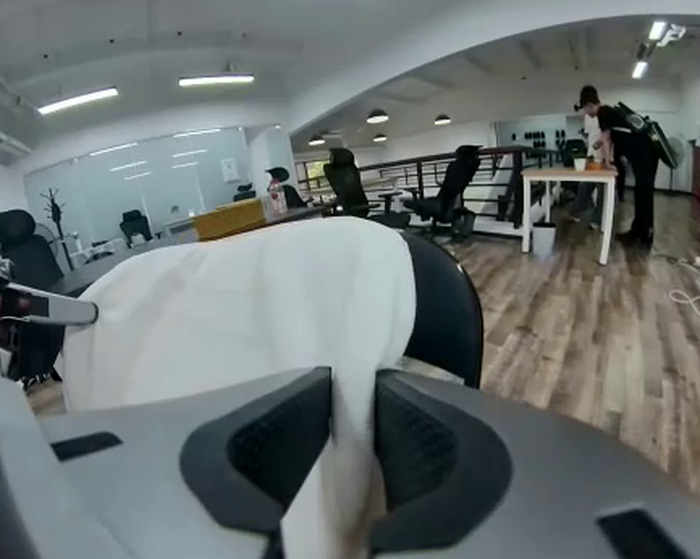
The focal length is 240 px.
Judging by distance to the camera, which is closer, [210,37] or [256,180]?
[210,37]

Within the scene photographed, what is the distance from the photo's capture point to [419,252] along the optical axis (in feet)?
1.086

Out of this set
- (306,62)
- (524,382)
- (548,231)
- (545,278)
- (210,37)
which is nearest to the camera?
(524,382)

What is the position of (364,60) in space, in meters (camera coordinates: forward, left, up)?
(2.620, -0.210, 3.042)

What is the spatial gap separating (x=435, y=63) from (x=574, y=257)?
2.525 metres

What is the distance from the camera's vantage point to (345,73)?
116.63 inches

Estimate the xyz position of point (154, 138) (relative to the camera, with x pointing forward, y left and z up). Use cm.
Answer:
(322.2, 353.7, 243.8)

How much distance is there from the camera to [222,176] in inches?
164.48

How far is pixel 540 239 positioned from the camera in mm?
1784

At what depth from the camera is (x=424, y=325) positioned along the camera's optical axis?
0.324m

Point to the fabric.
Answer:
[337, 482]

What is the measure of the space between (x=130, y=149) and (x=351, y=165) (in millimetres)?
4183

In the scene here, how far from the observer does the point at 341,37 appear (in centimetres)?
267.0

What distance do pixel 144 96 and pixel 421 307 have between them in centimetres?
556.1

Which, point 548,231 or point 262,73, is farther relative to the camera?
point 262,73

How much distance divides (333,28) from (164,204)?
13.766 feet

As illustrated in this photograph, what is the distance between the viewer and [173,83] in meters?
3.023

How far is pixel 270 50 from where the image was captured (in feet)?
10.026

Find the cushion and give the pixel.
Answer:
[249,306]

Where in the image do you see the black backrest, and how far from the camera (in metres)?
(448, 306), 0.306 metres
